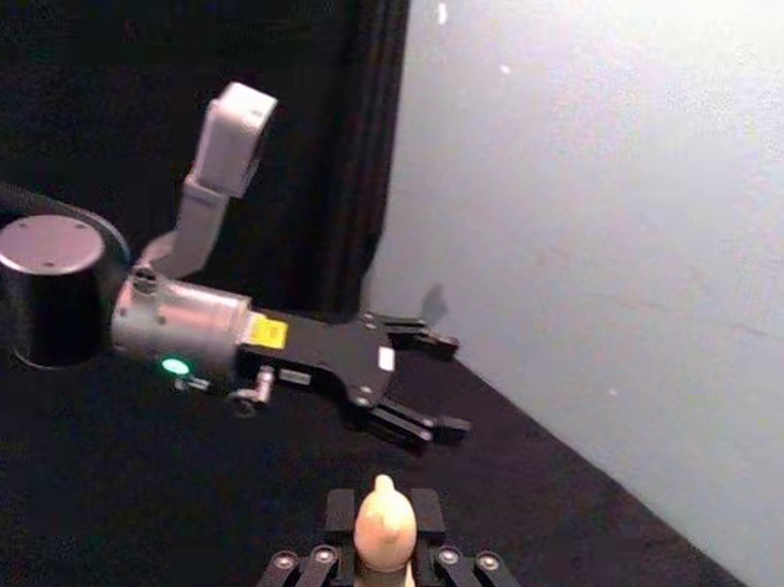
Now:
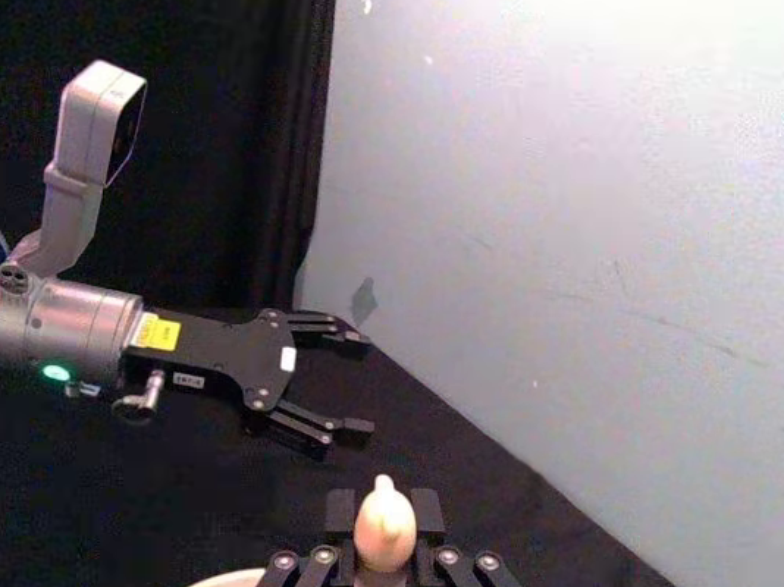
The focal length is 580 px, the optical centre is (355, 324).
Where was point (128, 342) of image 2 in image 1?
[241, 340]
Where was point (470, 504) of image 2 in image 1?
[548, 506]
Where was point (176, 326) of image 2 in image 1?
[283, 326]
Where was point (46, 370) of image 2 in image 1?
[165, 364]
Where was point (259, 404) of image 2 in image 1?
[362, 400]
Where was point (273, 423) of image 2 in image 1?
[375, 419]
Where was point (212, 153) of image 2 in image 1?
[286, 160]
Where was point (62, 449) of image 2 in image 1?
[162, 438]
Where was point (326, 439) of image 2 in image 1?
[426, 436]
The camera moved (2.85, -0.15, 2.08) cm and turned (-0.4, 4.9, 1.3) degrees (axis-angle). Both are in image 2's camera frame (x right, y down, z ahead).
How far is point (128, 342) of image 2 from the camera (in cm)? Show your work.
In image 1: (241, 340)
Lens distortion: small
With the camera's turn undone = (241, 340) rotated by (0.4, -4.9, -1.3) degrees = (189, 339)
Parallax in x = 189 - 128 = 61 px
Pixels from centre = 189 - 355 = -166 px
Depth = (focal length * move right - pixels from centre * move ahead) / parallax = (580 * 2.85 - (-166) * 2.08) / 61 = (1653 - (-345.28)) / 61 = 1998.28 / 61 = 32.8 cm
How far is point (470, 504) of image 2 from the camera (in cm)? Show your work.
In image 1: (548, 506)
Lens distortion: small
With the camera's turn undone = (548, 506) rotated by (0.4, -4.9, -1.3) degrees = (498, 493)
Parallax in x = 498 - 470 = 28 px
Pixels from centre = 498 - 355 = 143 px
Depth = (focal length * move right - pixels from centre * move ahead) / parallax = (580 * 2.85 - 143 * 2.08) / 28 = (1653 - 297.44) / 28 = 1355.56 / 28 = 48.4 cm
